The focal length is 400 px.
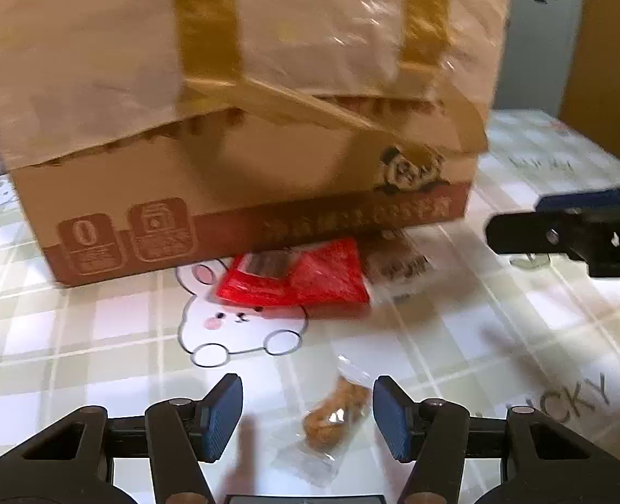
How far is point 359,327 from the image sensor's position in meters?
0.214

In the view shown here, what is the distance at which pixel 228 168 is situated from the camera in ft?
0.697

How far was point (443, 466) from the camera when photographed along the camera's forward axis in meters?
0.067

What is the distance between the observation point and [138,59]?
160 millimetres

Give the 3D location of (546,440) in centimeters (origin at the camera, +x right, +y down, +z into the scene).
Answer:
(5.4, 4.1, 7.3)

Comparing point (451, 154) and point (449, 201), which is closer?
point (451, 154)

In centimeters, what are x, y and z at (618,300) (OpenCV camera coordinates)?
(22.2, 2.9, 22.8)

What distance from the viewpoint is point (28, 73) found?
14.4 cm

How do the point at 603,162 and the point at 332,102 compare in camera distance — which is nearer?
the point at 332,102

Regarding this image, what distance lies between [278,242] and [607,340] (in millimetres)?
224

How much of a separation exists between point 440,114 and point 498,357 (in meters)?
0.145

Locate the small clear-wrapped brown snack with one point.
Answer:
[333,418]

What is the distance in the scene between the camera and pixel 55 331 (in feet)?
0.665

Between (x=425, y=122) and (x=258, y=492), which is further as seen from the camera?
(x=425, y=122)

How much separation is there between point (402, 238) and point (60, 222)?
0.712ft

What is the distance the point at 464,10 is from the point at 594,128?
2.223 ft

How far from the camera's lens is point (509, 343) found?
204 millimetres

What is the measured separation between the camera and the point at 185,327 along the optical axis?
0.690 ft

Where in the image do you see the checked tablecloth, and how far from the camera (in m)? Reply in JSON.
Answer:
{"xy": [43, 334], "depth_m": 0.201}
